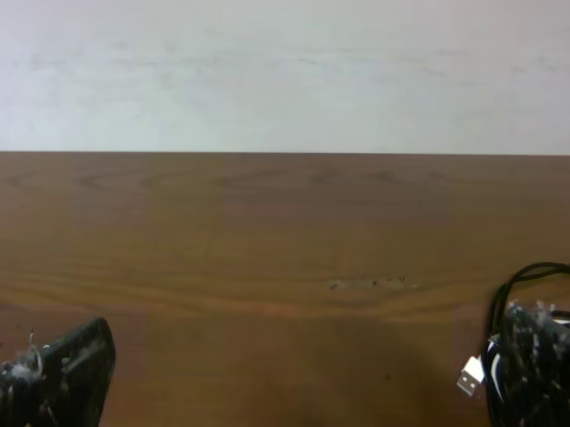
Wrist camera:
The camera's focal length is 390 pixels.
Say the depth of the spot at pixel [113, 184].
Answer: 52.8 cm
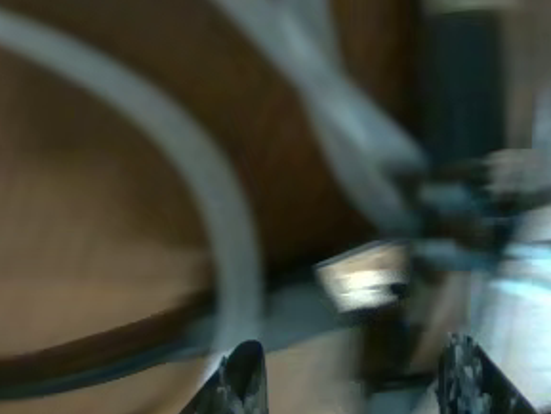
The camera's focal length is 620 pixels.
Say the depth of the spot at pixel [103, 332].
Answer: 12.9 cm
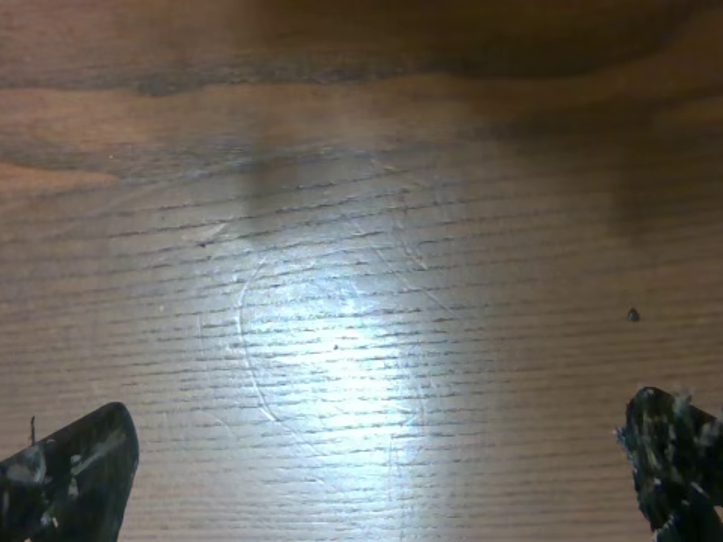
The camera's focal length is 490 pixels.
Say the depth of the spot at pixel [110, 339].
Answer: 15.1 cm
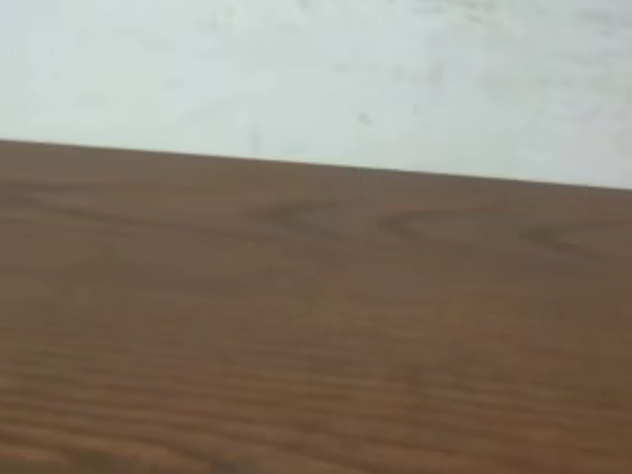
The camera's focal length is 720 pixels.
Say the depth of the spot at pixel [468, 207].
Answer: 56.2 cm
